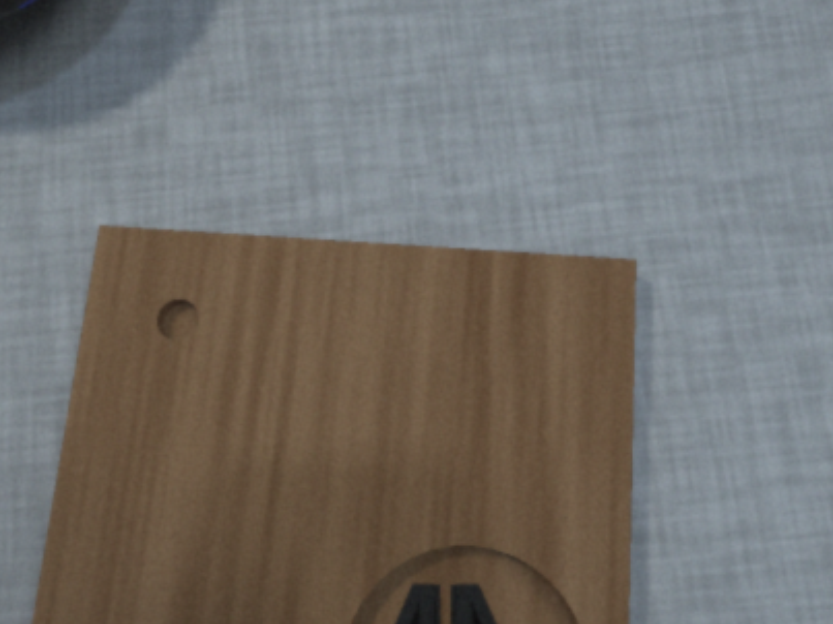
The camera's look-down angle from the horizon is 75°.
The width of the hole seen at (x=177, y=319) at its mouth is 9 millimeters.
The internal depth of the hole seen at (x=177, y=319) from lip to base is 4 millimeters.
